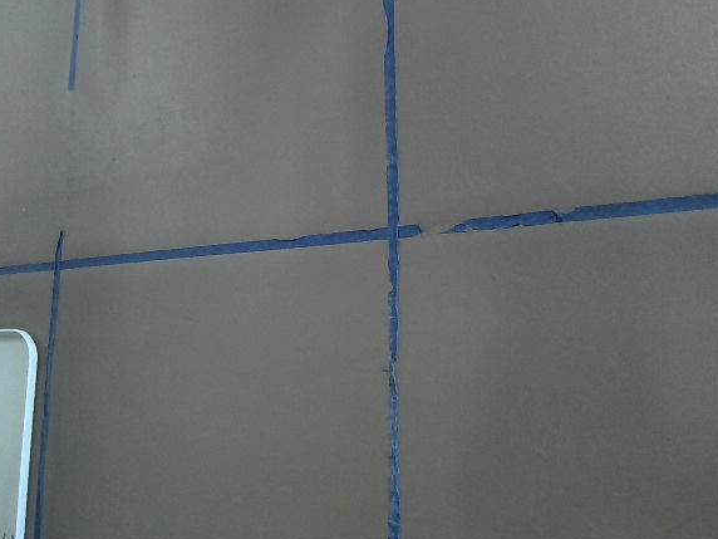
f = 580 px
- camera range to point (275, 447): 49 cm
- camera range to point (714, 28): 39 cm
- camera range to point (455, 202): 45 cm
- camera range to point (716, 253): 37 cm
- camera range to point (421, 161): 47 cm
